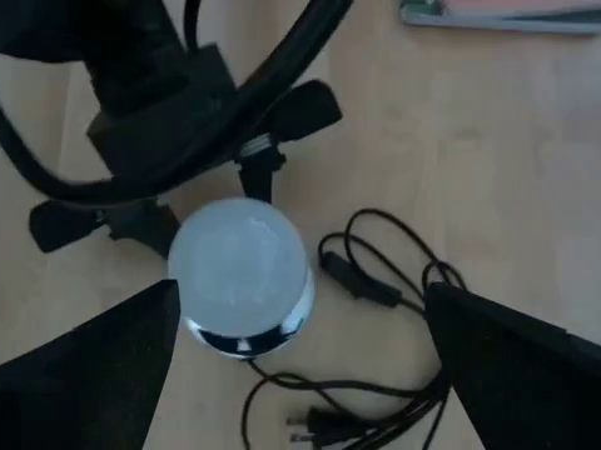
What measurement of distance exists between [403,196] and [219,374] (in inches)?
7.77

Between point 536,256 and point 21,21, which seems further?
point 536,256

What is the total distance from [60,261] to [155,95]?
18.7 cm

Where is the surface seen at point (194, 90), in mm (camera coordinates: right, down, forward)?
(-46, -59, 175)

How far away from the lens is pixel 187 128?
176 mm

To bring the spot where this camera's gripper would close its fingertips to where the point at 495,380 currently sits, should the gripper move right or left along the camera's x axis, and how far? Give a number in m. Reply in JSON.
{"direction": "right", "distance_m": 0.038}

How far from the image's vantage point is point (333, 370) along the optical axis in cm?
30.1

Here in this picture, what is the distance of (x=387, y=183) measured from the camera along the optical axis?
1.106 ft

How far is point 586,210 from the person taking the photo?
351 mm

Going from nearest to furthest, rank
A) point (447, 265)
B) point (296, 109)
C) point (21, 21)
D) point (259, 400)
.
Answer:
point (21, 21), point (296, 109), point (259, 400), point (447, 265)

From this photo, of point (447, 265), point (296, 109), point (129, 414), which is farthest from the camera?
point (447, 265)

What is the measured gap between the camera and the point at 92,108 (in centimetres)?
32.4

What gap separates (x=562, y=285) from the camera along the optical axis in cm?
33.5

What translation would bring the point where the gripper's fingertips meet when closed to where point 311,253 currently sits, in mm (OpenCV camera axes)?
(7, 2, 208)

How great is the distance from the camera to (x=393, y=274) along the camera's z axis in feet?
1.05

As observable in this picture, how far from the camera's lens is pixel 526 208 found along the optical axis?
13.61 inches

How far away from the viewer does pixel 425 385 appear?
1.005ft

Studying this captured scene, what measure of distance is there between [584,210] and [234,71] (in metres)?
0.31

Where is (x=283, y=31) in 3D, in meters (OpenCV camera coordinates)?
(-0.015, -0.170, 0.359)

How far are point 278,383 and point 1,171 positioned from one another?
10.71 inches

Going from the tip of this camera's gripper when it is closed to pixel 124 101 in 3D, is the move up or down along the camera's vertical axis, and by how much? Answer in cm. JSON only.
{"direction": "up", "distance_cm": 7.5}

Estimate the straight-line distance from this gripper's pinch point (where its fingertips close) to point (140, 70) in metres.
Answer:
0.14

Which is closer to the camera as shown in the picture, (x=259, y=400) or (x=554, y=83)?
(x=259, y=400)

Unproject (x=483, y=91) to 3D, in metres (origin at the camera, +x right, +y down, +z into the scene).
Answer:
(0.157, -0.115, 0.366)

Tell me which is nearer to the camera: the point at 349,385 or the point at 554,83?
the point at 349,385

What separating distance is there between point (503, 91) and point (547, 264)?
0.493ft
